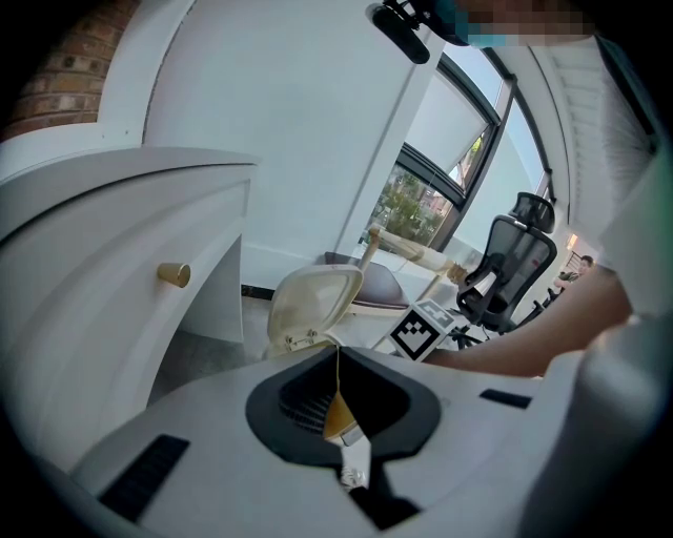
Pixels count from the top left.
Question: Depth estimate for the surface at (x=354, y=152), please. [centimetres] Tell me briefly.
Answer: Maybe 58.6cm.

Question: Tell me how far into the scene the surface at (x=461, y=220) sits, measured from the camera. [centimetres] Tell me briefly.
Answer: Looks like 115.8cm.

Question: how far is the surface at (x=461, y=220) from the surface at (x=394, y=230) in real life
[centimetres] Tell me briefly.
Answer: Approximately 63.4cm.

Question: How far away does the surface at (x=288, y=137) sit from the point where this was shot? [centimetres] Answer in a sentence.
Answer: The surface at (x=288, y=137) sits about 50.6cm away.

